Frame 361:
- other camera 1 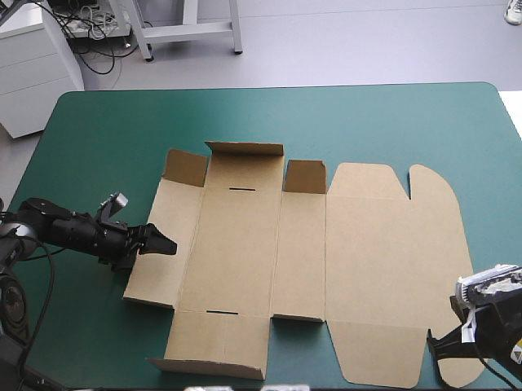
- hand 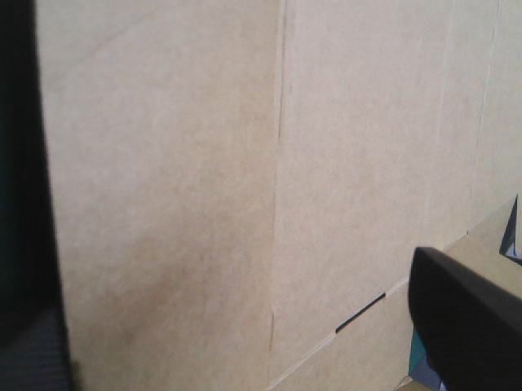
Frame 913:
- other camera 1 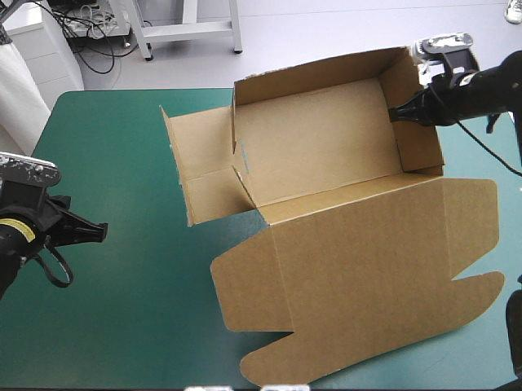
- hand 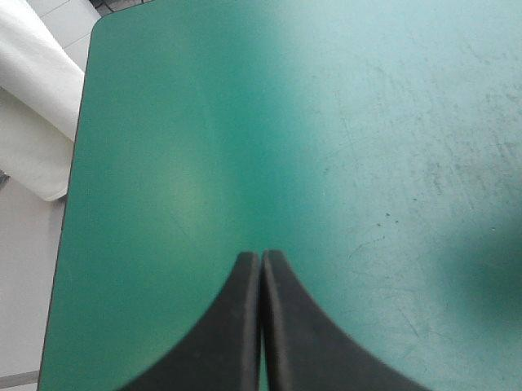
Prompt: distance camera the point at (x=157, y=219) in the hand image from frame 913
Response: approx. 0.444 metres

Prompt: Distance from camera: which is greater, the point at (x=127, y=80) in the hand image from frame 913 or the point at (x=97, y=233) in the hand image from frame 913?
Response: the point at (x=127, y=80) in the hand image from frame 913

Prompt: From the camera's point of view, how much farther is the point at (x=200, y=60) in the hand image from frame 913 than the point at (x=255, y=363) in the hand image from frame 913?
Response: approx. 0.478 metres

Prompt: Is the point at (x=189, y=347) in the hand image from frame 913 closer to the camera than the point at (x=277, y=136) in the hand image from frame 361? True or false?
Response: true

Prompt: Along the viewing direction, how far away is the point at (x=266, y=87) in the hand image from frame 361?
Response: approx. 0.155 metres

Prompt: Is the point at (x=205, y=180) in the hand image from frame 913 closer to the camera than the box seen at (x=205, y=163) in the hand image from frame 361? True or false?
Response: false

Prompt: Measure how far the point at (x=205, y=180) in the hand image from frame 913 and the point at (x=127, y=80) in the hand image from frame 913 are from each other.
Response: approx. 0.214 metres

